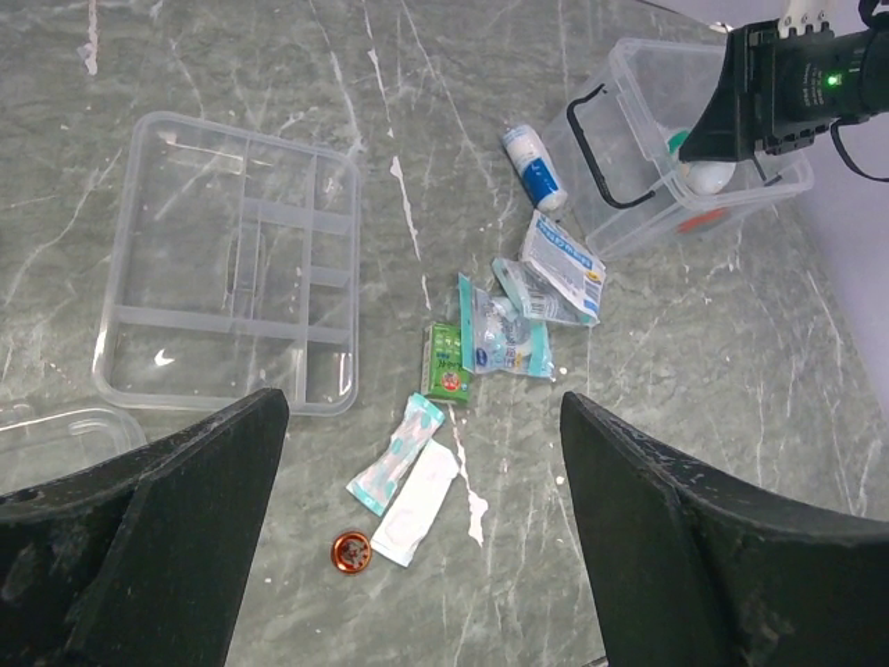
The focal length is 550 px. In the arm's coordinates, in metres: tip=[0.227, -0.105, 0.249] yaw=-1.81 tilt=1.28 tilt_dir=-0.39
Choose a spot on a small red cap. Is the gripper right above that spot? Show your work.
Small red cap: at (350, 553)
Spot straight below the gripper: (288, 487)
Error right in the image ≈ 0.043 m
Error up in the image ≈ -0.040 m
Image right, in the arm's axes = (cos(yaw), sin(yaw)) = (cos(-1.81), sin(-1.81)) = (-0.237, -0.972)
Image up, in the arm's axes = (-sin(yaw), cos(yaw)) = (0.972, -0.237)
Move = error right × image right + error up × image up = 0.043 × (-0.237, -0.972) + (-0.040) × (0.972, -0.237) = (-0.049, -0.032) m
Goal = tip + move = (0.227, -0.105) + (-0.049, -0.032) = (0.178, -0.137) m
Length of the move = √((-0.049)² + (-0.032)²) = 0.059 m
Lined up (within 0.02 m)? 0.059 ≥ 0.02, so no
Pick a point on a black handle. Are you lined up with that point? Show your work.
Black handle: at (589, 152)
Spot straight below the gripper: (288, 487)
Error right in the image ≈ 0.210 m
Error up in the image ≈ 0.285 m
Image right, in the arm's axes = (cos(yaw), sin(yaw)) = (cos(-1.81), sin(-1.81)) = (-0.237, -0.972)
Image up, in the arm's axes = (-sin(yaw), cos(yaw)) = (0.972, -0.237)
Move = error right × image right + error up × image up = 0.210 × (-0.237, -0.972) + 0.285 × (0.972, -0.237) = (0.227, -0.272) m
Goal = tip + move = (0.227, -0.105) + (0.227, -0.272) = (0.454, -0.377) m
Length of the move = √(0.227² + (-0.272)²) = 0.354 m
Lined up (within 0.02 m)? 0.354 ≥ 0.02, so no
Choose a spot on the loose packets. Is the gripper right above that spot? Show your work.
Loose packets: at (524, 309)
Spot straight below the gripper: (288, 487)
Error right in the image ≈ 0.165 m
Error up in the image ≈ 0.144 m
Image right, in the arm's axes = (cos(yaw), sin(yaw)) = (cos(-1.81), sin(-1.81)) = (-0.237, -0.972)
Image up, in the arm's axes = (-sin(yaw), cos(yaw)) = (0.972, -0.237)
Move = error right × image right + error up × image up = 0.165 × (-0.237, -0.972) + 0.144 × (0.972, -0.237) = (0.101, -0.195) m
Goal = tip + move = (0.227, -0.105) + (0.101, -0.195) = (0.328, -0.300) m
Length of the move = √(0.101² + (-0.195)²) = 0.220 m
Lined up (within 0.02 m)? 0.220 ≥ 0.02, so no
